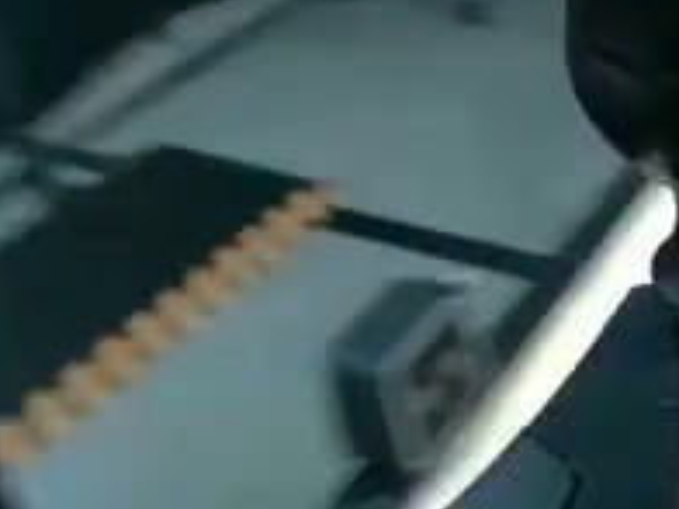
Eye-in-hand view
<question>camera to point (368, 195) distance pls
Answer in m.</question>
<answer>Approximately 2.105 metres.</answer>
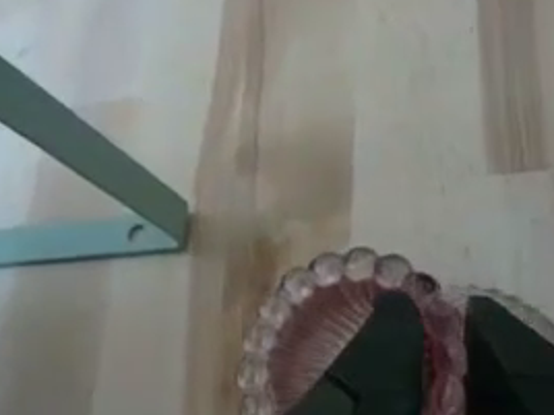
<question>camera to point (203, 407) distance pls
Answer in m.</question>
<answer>Approximately 0.230 metres.</answer>
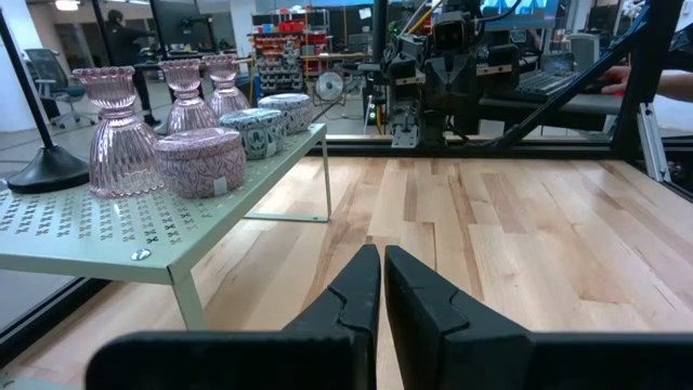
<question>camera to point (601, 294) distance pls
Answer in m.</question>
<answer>Approximately 0.353 metres.</answer>
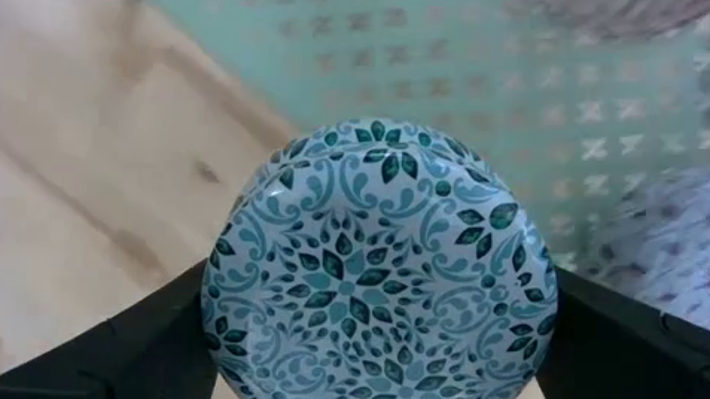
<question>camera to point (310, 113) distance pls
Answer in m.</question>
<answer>Approximately 0.288 metres.</answer>
